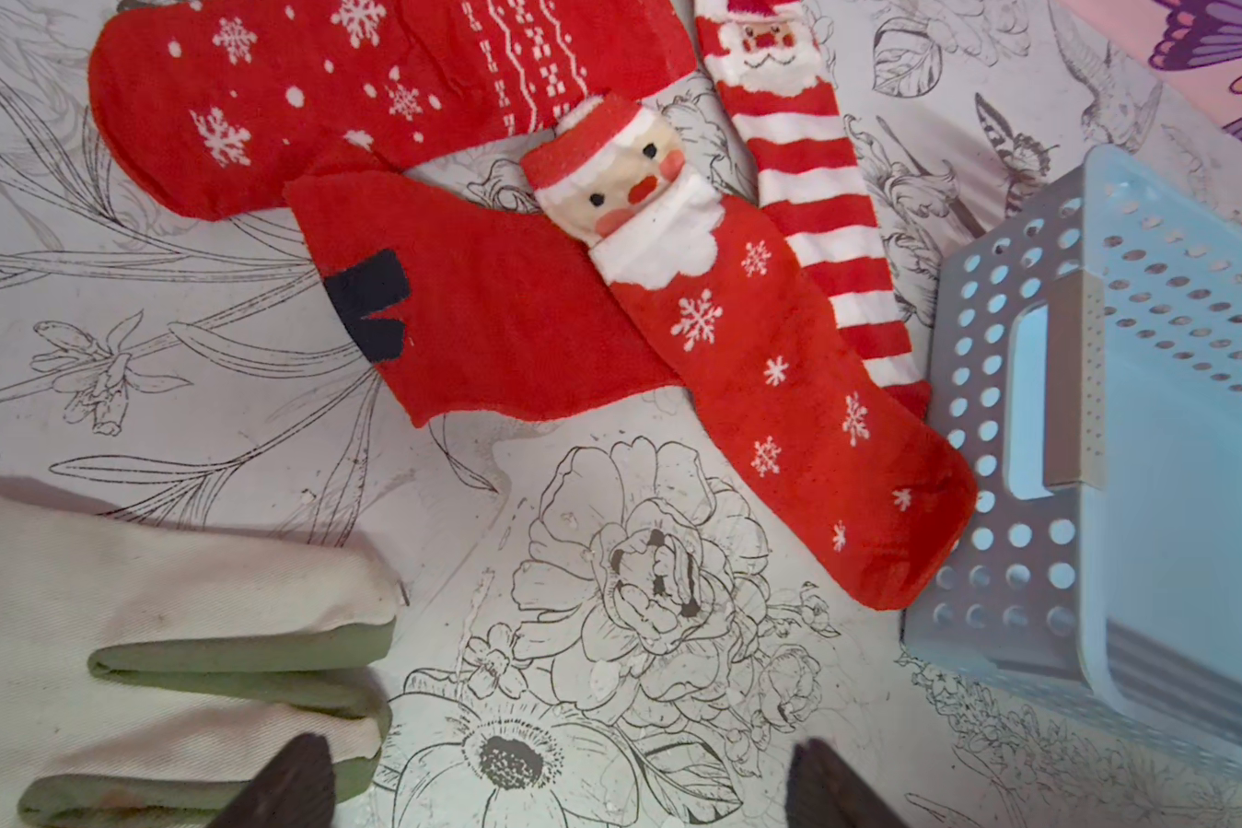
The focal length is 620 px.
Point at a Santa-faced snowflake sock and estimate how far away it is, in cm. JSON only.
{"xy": [829, 449], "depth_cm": 26.5}
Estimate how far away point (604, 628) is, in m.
0.23
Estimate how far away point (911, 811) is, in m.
0.26
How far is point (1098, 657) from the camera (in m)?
0.19
